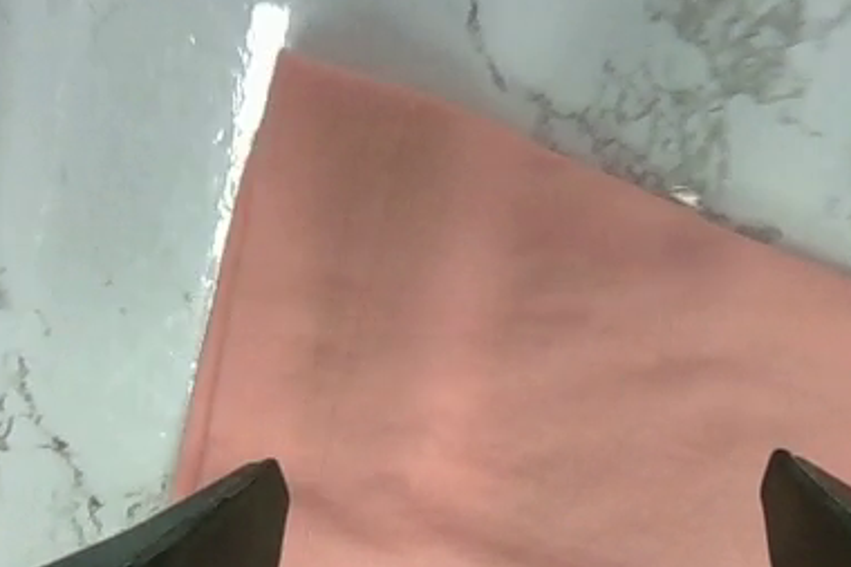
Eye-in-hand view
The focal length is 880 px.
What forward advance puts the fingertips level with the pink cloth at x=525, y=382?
around 0.039 meters

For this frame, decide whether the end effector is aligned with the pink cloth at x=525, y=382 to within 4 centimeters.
yes

